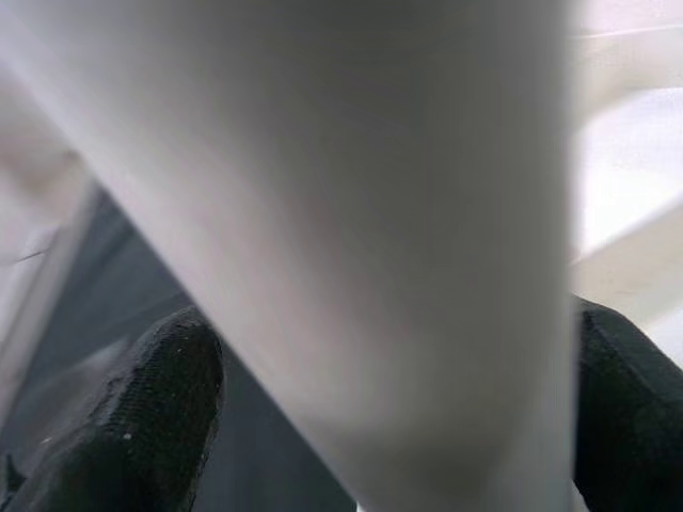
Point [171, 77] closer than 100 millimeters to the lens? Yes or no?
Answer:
yes
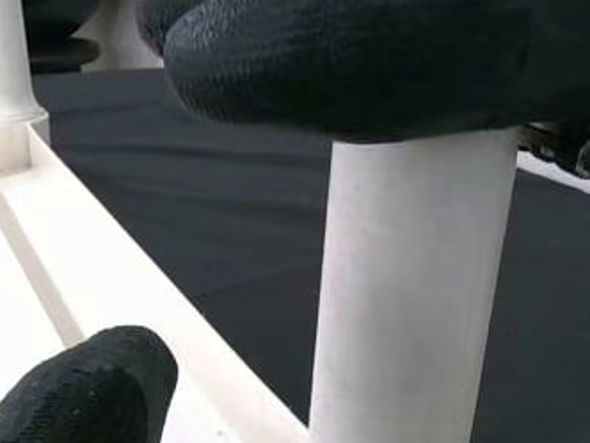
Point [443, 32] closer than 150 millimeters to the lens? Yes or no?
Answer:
yes
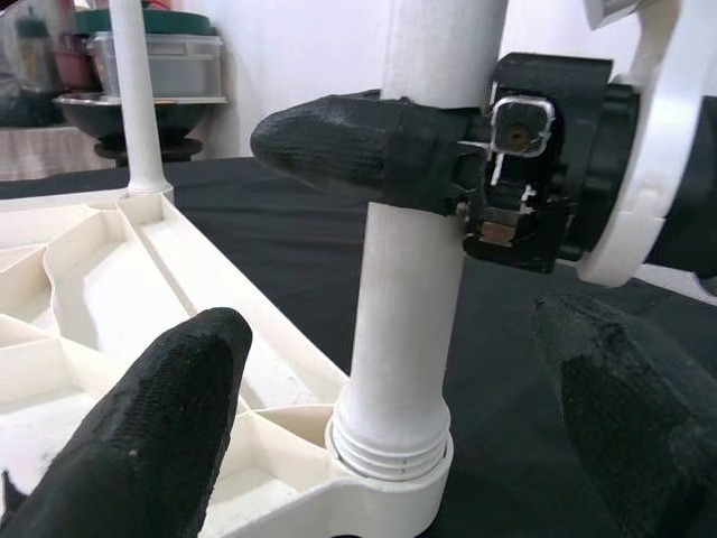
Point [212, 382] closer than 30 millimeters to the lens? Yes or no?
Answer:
no
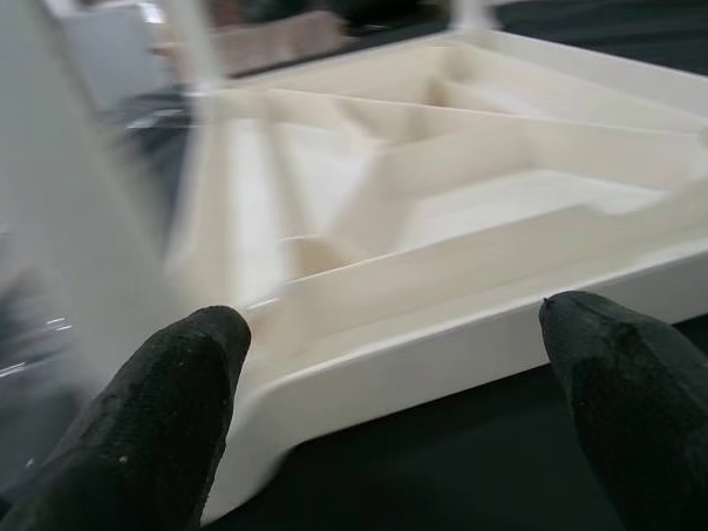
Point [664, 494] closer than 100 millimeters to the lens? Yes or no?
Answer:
yes
